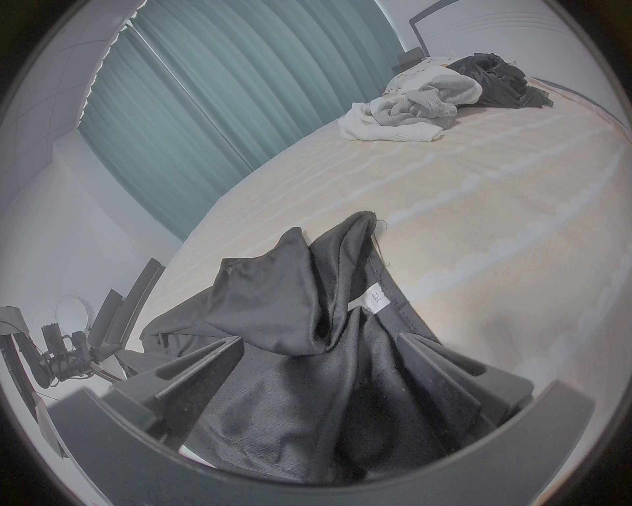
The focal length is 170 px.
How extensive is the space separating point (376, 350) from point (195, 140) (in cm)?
202.8

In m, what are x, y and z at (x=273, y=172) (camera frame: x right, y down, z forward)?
(-0.186, -0.348, 0.691)

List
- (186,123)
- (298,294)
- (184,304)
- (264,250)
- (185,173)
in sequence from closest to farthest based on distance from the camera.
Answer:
(298,294)
(264,250)
(184,304)
(186,123)
(185,173)

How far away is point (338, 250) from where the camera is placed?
0.14m

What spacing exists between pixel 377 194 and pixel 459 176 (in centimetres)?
9.6

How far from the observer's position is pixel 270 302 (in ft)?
0.51

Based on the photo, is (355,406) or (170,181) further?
(170,181)

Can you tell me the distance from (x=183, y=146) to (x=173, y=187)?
1.753 ft

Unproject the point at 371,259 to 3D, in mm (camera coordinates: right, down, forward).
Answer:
(46, 5, 139)

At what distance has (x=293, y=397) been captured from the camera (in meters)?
0.09

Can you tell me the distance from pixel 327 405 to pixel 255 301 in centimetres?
12.0

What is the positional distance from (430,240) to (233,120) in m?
1.77

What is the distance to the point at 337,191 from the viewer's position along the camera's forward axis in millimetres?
248

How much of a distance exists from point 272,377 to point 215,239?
51.7 centimetres

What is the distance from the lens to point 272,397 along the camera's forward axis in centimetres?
8.8

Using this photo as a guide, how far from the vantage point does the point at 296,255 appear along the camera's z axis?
18.2 centimetres

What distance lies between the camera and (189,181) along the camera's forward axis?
1552mm

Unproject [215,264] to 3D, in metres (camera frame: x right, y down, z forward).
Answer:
(-0.230, 0.026, 0.356)

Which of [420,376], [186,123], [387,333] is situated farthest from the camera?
[186,123]

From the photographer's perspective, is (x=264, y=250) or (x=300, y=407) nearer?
(x=300, y=407)

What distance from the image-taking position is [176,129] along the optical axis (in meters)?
1.13

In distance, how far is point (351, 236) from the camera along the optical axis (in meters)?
0.14

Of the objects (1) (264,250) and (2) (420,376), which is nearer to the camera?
(2) (420,376)
